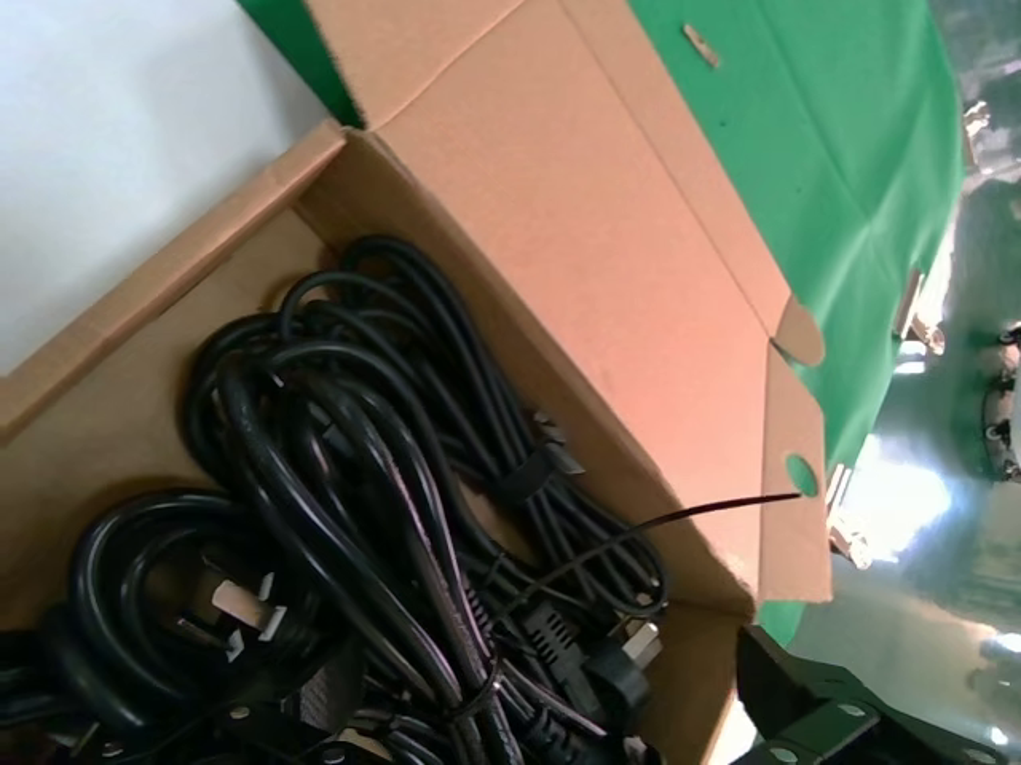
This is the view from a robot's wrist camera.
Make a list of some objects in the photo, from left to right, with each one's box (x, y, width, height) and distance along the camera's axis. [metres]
open cardboard box: [0, 0, 830, 762], 0.238 m
black power cable: [0, 489, 345, 247], 0.143 m
black power cable: [180, 236, 488, 529], 0.162 m

